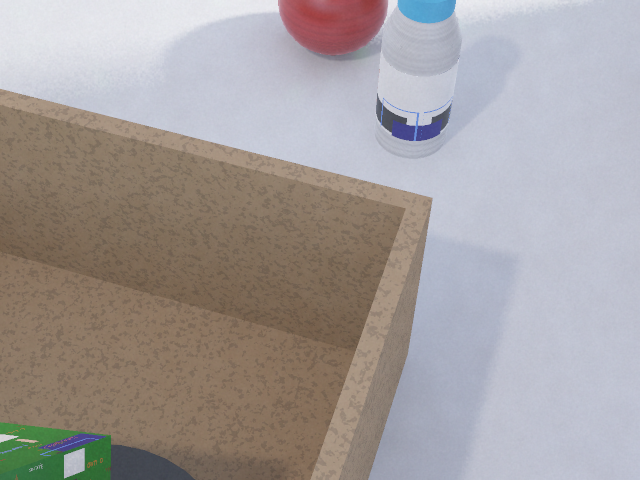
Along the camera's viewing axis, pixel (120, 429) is 0.498 metres out.
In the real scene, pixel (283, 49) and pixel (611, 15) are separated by 0.216 metres, point to point.
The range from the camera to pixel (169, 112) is 0.631 metres.
